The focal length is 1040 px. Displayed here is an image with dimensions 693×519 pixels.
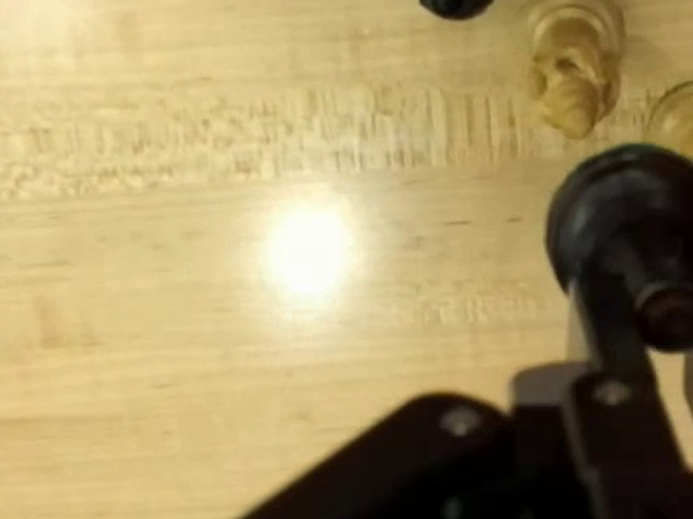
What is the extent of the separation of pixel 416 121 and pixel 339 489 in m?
0.193

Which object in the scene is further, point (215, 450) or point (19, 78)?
point (215, 450)

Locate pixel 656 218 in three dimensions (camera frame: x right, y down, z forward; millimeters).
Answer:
(52, -7, 170)

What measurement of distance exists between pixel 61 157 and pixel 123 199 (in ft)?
0.068

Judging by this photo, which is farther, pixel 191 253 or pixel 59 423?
pixel 59 423

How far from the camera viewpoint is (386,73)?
283 mm

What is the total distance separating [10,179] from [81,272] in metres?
0.034

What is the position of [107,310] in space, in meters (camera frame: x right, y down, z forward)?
(-0.074, 0.016, 0.338)

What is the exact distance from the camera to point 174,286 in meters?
0.329

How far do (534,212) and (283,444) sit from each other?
12.0 cm

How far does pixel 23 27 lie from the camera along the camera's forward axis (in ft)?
0.973

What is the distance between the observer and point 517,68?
0.903 ft

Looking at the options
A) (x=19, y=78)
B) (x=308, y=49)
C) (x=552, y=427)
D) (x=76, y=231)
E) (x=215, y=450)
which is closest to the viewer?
(x=552, y=427)

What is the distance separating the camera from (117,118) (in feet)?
1.000

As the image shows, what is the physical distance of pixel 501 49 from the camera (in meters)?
0.273

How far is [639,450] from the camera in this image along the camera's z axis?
0.112m

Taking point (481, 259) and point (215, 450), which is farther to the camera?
point (215, 450)

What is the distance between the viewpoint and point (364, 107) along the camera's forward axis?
289 millimetres

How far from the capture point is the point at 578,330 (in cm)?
15.3

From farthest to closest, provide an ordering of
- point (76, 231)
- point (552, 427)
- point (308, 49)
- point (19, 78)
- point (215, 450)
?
point (215, 450)
point (76, 231)
point (19, 78)
point (308, 49)
point (552, 427)

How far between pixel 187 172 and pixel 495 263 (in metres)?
0.093

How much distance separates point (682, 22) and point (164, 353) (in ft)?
0.620

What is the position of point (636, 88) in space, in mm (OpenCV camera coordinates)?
(78, -46, 271)
